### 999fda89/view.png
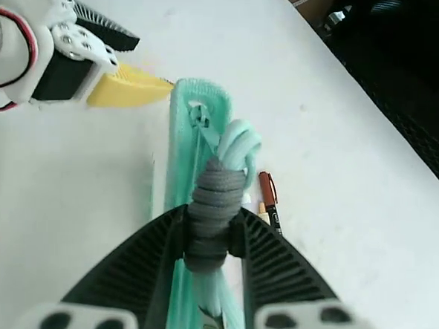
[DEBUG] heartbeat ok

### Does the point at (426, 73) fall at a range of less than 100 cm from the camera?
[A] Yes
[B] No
A

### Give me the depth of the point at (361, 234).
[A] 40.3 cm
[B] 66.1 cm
A

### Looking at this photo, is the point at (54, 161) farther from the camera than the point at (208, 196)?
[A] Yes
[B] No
A

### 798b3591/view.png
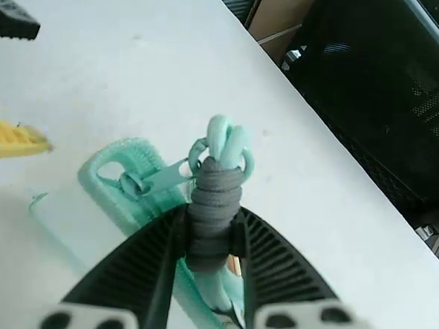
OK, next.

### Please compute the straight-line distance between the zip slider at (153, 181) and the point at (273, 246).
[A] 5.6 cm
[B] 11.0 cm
A

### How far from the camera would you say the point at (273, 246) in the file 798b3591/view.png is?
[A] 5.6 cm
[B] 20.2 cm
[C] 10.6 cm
C

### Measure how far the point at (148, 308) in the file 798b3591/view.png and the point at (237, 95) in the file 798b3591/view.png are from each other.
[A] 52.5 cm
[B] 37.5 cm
B

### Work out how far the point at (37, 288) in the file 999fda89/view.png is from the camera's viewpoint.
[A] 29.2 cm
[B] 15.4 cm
A

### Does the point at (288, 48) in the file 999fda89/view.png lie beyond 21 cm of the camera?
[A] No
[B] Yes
B

